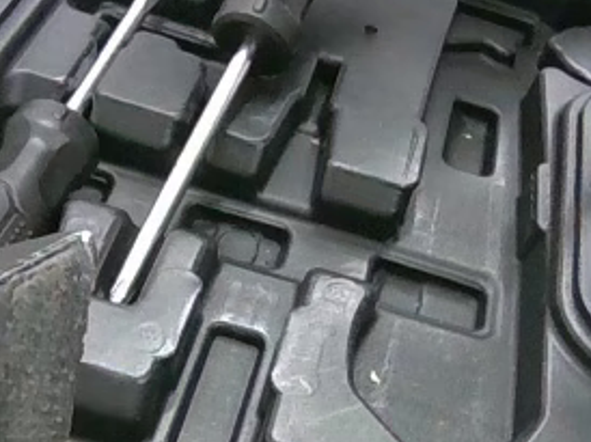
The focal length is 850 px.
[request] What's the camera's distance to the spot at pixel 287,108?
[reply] 21.0 centimeters
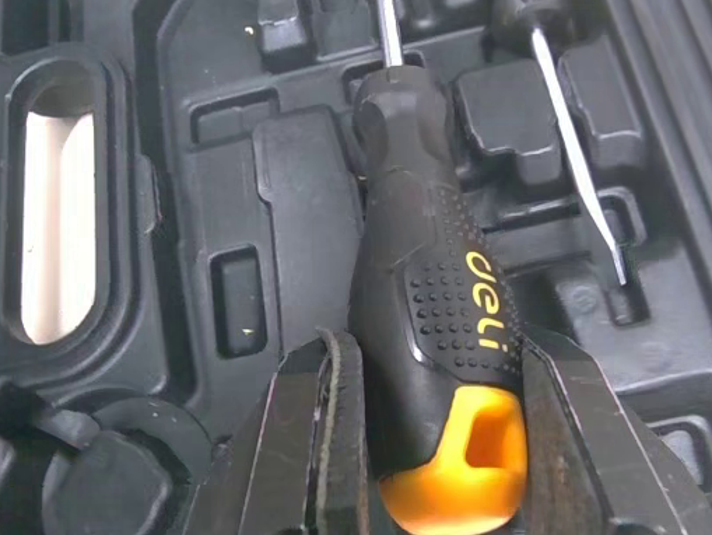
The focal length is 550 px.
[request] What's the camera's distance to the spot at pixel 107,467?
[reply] 13.1 centimeters
